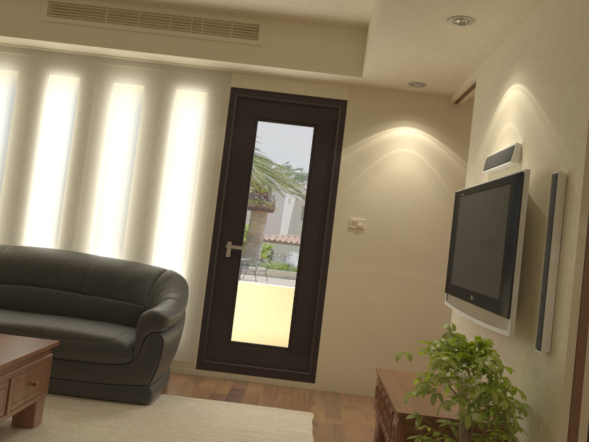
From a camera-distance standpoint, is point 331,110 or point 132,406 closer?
point 132,406

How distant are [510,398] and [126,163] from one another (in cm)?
378

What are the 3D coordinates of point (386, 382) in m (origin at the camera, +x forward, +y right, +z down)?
(3.61, 0.53, 0.92)

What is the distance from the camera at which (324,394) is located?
5166mm

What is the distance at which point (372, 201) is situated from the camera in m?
5.33

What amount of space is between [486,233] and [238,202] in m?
2.57

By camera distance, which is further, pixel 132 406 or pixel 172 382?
pixel 172 382

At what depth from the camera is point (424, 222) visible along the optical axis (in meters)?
5.32

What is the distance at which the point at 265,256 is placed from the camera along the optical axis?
5.40 m

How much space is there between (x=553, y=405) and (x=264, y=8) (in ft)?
11.9

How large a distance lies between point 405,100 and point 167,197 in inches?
86.5

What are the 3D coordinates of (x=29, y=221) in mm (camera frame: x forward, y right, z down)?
(5393, -2252, 2)

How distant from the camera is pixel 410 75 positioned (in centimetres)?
482

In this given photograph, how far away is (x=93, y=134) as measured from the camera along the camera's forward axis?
5.40 m

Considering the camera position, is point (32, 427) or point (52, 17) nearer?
point (32, 427)

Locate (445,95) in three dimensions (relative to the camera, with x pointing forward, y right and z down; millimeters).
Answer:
(5327, 1296, -1071)

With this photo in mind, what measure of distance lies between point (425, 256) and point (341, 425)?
1.65 m

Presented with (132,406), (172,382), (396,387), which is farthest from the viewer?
(172,382)

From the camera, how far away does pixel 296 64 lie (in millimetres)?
5077

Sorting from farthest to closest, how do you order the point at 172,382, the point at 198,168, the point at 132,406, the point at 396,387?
the point at 198,168 > the point at 172,382 > the point at 132,406 > the point at 396,387

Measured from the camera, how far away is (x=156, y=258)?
5352 mm

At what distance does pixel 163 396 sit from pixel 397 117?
2.92 meters

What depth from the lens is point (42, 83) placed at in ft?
17.8
